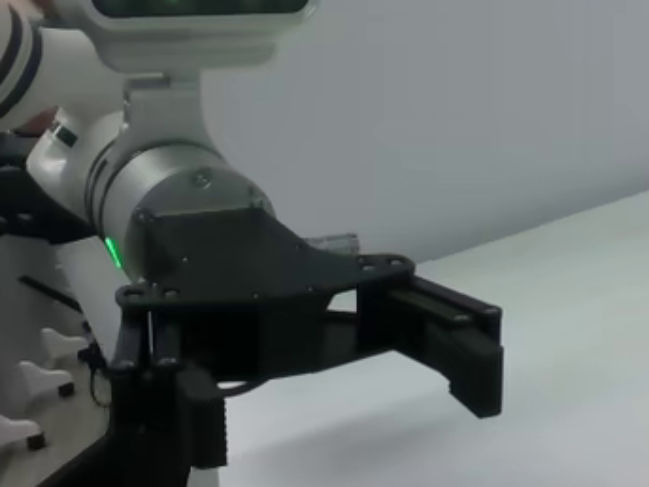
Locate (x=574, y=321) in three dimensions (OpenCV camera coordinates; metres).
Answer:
(0.136, 0.043, 0.617)

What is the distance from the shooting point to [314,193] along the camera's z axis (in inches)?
33.10

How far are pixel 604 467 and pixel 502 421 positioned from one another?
75mm

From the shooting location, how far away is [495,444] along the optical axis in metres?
0.50

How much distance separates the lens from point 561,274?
0.70 m

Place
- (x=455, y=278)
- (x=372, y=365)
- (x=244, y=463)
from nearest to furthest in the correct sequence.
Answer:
(x=244, y=463) → (x=372, y=365) → (x=455, y=278)

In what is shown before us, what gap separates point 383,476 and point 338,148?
14.92 inches

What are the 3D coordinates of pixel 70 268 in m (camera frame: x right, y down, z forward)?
(-0.393, 0.039, 1.806)

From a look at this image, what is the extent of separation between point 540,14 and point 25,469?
8.800 feet

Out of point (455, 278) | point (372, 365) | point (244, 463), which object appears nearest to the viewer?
point (244, 463)

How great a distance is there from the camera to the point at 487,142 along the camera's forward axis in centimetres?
84.9

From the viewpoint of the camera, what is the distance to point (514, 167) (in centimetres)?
85.5

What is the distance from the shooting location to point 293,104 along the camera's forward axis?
825 mm

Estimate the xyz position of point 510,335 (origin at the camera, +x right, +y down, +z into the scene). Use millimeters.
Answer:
(102, 50, 627)

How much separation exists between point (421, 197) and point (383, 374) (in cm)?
25.5

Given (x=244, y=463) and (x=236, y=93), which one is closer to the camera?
(x=244, y=463)

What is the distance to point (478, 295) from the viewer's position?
28.23 inches

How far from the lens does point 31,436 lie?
133.79 inches

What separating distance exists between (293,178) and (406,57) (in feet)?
0.40

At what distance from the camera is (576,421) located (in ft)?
1.62

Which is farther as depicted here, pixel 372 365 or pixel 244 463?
pixel 372 365

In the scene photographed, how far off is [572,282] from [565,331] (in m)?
0.08

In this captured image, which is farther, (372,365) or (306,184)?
(306,184)
